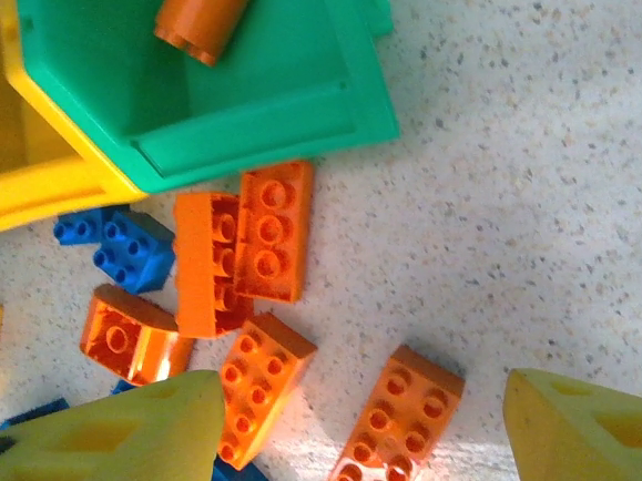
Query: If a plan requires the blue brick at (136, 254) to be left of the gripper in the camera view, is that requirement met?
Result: Yes
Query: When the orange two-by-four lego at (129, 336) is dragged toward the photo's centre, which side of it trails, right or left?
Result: Left
